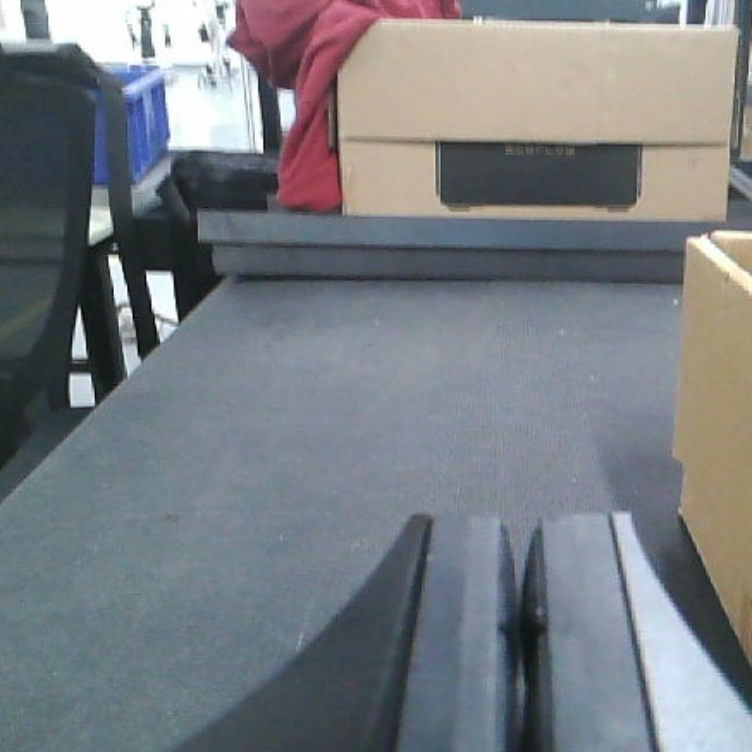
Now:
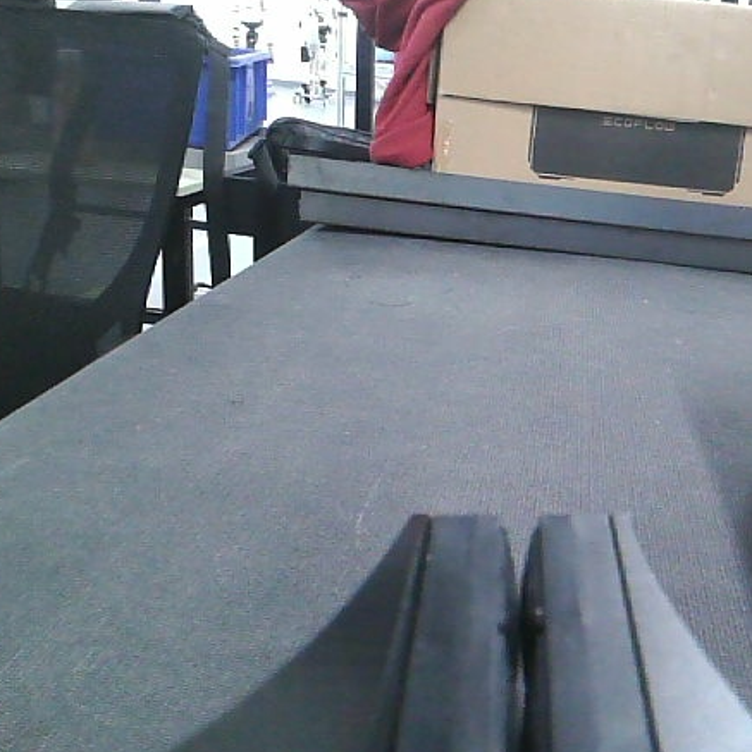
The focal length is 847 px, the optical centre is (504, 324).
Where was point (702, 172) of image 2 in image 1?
[606, 189]
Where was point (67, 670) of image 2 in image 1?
out of view
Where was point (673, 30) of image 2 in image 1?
[562, 56]
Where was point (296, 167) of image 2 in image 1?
[206, 223]
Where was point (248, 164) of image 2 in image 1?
[156, 200]
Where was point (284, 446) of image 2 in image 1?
[222, 563]
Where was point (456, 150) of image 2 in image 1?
[365, 190]
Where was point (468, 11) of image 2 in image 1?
[360, 53]
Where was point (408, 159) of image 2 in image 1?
[318, 204]
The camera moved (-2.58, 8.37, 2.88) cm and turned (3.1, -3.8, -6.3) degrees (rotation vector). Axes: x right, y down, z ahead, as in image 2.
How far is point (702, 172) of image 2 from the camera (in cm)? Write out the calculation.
Match in image 1: (606, 189)
Lens distortion: small
Without the rotation = (606, 189) rotated by (-3.1, 3.8, 6.3) degrees = (674, 249)
Disparity in y = 249 - 172 = 77 px
Pixels from centre = 249 - 324 = -75 px
Depth = (focal length * move down - pixels from centre * move ahead) / disparity = (847 * 8.37 - (-75) * 2.88) / 77 = (7089.39 - (-216)) / 77 = 7305.39 / 77 = 94.9 cm
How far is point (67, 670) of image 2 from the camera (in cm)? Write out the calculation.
Match in image 1: out of view, so can't triangulate
Depth by eye: about 30.7 cm
